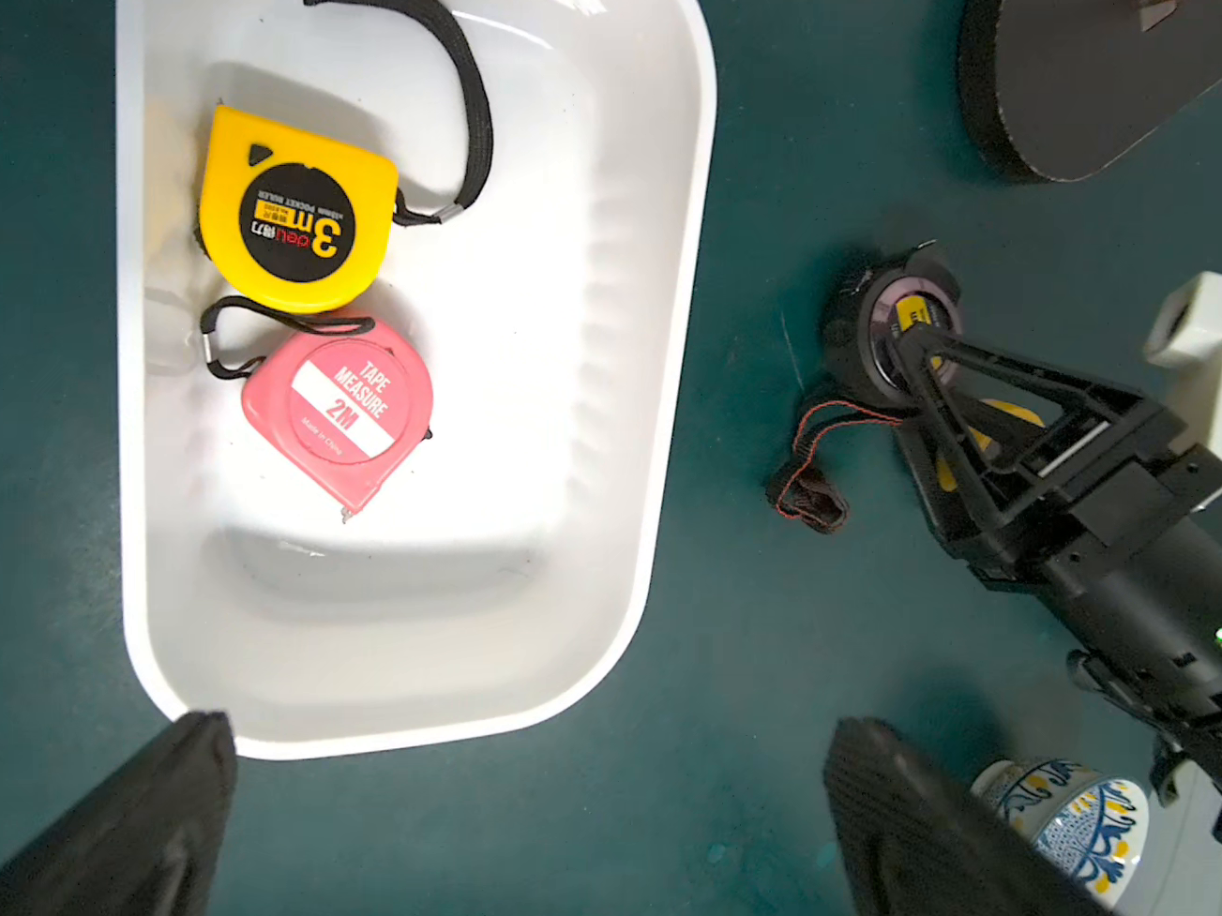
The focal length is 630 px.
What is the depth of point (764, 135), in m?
0.28
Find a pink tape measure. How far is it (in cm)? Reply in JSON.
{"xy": [339, 390], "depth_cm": 22.0}
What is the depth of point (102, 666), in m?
0.24
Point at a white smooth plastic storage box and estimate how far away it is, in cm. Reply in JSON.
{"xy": [433, 621], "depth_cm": 25.7}
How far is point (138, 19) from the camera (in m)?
0.15
